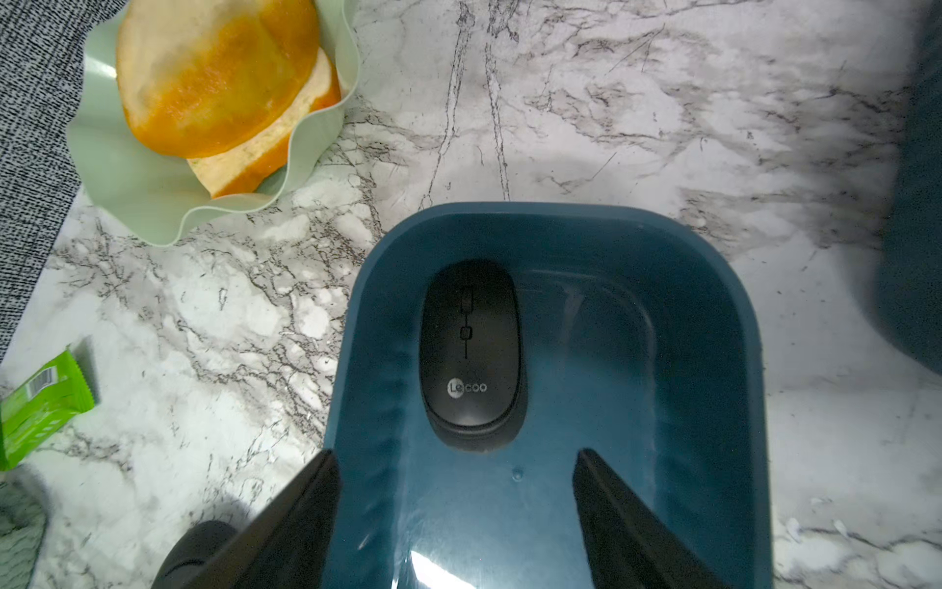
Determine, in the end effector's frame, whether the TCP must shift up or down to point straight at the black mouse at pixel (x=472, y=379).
down
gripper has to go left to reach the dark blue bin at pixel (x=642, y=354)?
nope
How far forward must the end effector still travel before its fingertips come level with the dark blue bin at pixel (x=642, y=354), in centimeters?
around 8.6 cm
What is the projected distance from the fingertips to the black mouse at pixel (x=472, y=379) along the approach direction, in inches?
around 2.7 in
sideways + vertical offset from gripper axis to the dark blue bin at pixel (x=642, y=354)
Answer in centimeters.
right: 9.9 cm / down: 2.4 cm
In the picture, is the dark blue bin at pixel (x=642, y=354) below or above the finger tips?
above
